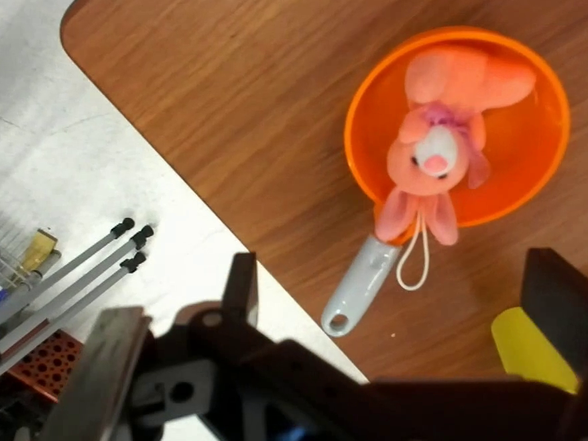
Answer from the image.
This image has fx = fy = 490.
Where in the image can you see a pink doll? x=442, y=134
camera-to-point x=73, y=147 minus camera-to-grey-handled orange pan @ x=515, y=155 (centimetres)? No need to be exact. 87
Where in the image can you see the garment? Not in frame
